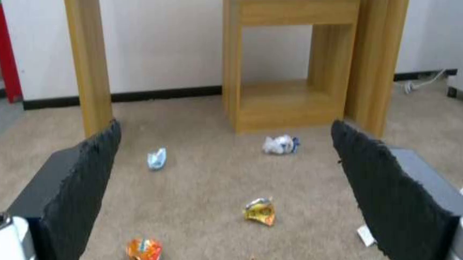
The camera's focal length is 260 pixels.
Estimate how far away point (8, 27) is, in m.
1.45
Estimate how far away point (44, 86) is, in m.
1.56
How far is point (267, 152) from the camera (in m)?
1.12
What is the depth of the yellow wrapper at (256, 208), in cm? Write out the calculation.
Real span ~ 9.0 cm
Edge pixels: (246, 205), (274, 214)
Span in pixels = sqrt((274 - 246)**2 + (214 - 205)**2) = 29 px
Distance from the camera = focal length * real span / span in pixels = 260 * 9.0 / 29 = 80.7 cm
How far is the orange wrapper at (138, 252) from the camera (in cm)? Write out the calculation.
Real span ~ 8.6 cm
Edge pixels: (126, 251), (160, 256)
Span in pixels = sqrt((160 - 126)**2 + (256 - 251)**2) = 34 px
Distance from the camera = focal length * real span / span in pixels = 260 * 8.6 / 34 = 65.8 cm
